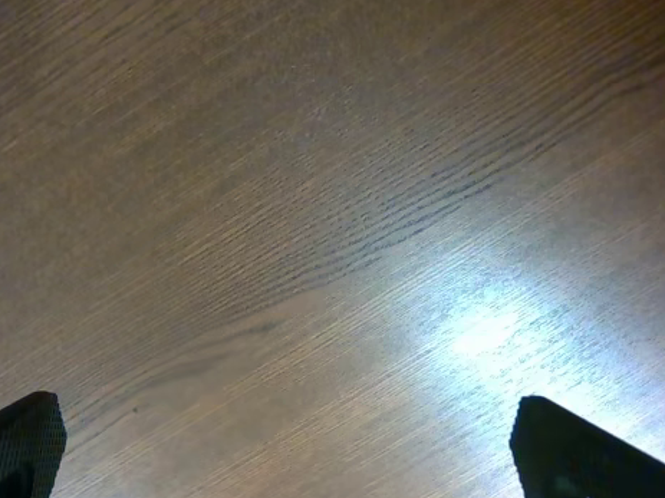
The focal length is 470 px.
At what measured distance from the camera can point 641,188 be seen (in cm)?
32.1

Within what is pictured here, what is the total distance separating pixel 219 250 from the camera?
0.888 ft

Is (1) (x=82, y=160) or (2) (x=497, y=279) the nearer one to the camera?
(1) (x=82, y=160)

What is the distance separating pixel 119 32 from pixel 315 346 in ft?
0.698

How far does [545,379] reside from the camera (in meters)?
0.346

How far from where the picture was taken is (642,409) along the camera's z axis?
0.374 m

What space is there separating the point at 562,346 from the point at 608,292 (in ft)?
0.158

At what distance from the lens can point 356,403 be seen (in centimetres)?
31.9

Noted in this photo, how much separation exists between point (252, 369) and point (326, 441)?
0.078m

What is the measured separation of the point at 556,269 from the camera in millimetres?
324

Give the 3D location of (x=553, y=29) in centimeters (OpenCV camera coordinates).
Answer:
(12.7, -12.7, 28.0)

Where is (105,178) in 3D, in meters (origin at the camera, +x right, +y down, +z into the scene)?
(-0.126, -0.039, 0.246)

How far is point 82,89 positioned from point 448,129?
206 millimetres

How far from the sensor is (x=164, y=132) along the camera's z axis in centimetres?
24.7

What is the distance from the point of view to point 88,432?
11.11 inches

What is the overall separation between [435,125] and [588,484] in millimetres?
232

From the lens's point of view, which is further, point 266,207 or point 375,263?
point 375,263

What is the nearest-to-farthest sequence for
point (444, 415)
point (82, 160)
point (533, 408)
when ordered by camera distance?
point (533, 408) < point (82, 160) < point (444, 415)

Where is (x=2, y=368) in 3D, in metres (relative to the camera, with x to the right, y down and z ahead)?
(-0.198, 0.072, 0.260)

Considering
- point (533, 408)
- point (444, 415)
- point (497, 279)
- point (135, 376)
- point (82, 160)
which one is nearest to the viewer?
point (533, 408)

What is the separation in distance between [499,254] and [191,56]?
222 mm

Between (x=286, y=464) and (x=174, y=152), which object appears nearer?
(x=174, y=152)

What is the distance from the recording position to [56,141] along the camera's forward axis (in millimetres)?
236
